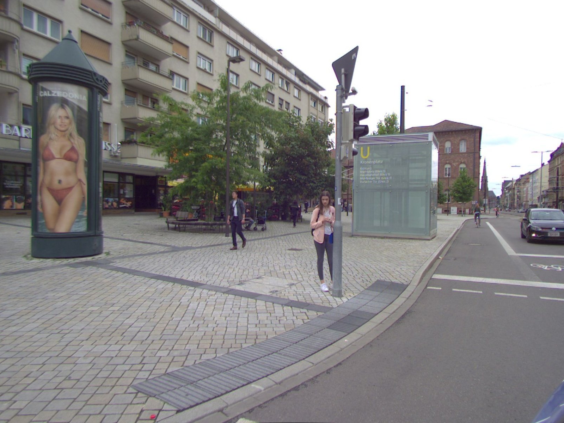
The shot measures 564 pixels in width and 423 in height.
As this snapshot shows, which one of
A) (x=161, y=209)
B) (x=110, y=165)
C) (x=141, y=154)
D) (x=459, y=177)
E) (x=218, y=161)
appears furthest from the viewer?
(x=459, y=177)

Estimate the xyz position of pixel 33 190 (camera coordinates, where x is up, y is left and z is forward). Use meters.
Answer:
(0.48, 5.84, 8.44)

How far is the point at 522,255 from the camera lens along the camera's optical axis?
10640 millimetres

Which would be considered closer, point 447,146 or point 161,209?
point 161,209

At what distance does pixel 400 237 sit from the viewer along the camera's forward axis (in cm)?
1495

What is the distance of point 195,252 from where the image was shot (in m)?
10.1

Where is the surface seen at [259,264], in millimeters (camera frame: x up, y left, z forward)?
(-1226, 530, 8438)

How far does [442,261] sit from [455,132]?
228ft

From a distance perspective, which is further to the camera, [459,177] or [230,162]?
[459,177]

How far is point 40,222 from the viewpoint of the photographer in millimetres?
8399

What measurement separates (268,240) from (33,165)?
307 inches

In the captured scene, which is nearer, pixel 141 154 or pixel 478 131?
pixel 141 154

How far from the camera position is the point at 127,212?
26786mm

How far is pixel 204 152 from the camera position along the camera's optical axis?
1485cm

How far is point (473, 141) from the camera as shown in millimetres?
67927

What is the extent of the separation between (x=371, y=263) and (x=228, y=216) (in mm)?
4873

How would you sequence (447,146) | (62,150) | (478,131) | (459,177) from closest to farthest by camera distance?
(62,150) → (459,177) → (478,131) → (447,146)

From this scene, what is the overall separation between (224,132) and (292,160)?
9256mm

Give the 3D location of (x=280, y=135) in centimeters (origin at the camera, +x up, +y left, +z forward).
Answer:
(474, 6, 2259)

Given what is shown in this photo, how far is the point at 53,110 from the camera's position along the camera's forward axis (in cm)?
829

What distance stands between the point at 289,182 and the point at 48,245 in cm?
1774

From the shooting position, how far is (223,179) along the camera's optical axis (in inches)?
614

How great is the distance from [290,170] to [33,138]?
1671 cm
